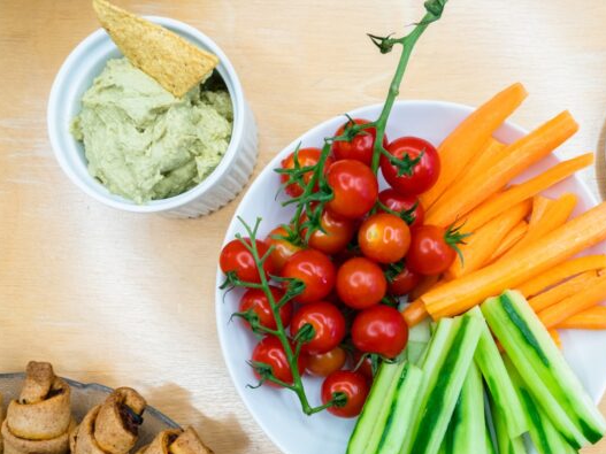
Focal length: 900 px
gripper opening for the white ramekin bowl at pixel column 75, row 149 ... 0.10 m
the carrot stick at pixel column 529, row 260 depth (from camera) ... 0.44 m
